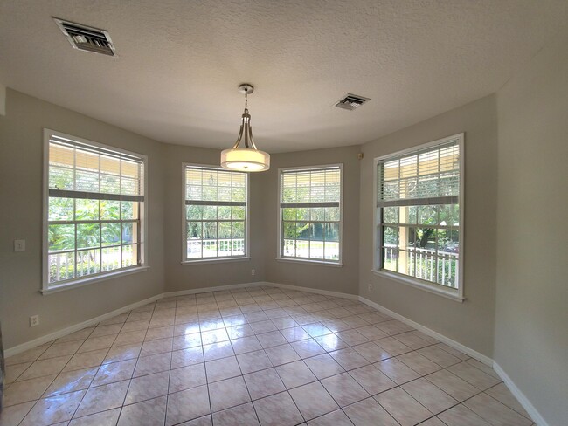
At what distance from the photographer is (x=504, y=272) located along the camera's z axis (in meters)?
2.23

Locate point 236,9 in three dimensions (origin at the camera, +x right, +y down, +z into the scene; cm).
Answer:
(-28, -121, 144)

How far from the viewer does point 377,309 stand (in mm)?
3775

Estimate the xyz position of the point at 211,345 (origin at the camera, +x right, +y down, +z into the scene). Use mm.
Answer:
(-816, 1481, 2713)

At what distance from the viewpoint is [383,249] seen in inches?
151

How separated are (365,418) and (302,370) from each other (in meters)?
0.67

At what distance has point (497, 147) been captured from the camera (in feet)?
7.69

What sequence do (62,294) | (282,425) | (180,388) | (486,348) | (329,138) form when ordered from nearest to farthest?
1. (282,425)
2. (180,388)
3. (486,348)
4. (62,294)
5. (329,138)

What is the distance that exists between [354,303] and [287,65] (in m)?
3.62

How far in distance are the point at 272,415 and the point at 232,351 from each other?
37.3 inches

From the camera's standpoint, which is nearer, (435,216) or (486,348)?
(486,348)

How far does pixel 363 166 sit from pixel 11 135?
14.5ft

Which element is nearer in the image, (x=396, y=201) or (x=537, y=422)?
(x=537, y=422)

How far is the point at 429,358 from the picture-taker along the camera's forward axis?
2.51m

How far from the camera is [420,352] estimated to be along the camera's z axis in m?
2.62

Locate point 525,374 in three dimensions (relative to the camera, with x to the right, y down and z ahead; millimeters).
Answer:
(1915, 1278, 1922)

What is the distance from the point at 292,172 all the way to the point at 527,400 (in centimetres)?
401

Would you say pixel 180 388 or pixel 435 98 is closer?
pixel 180 388

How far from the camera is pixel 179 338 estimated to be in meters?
2.86

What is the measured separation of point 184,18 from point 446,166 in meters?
2.94

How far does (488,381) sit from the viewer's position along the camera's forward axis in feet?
7.14

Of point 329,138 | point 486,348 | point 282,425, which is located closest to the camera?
point 282,425

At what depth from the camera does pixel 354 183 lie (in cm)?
420
